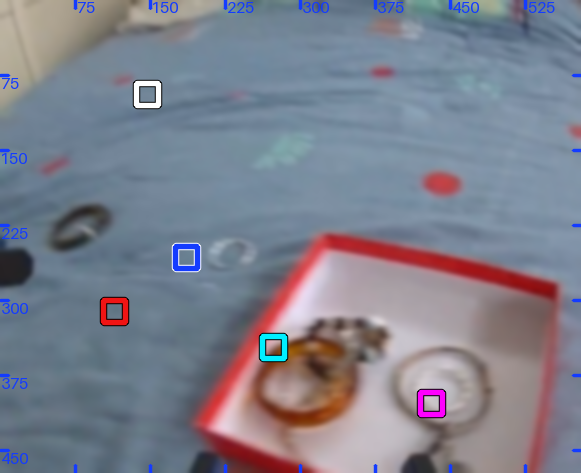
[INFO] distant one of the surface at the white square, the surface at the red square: The surface at the white square
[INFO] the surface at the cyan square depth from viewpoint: 36.4 cm
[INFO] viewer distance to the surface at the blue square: 47.4 cm
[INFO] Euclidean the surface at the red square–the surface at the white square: 58.1 cm
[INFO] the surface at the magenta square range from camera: 31.7 cm
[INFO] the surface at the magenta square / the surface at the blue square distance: 26.9 cm
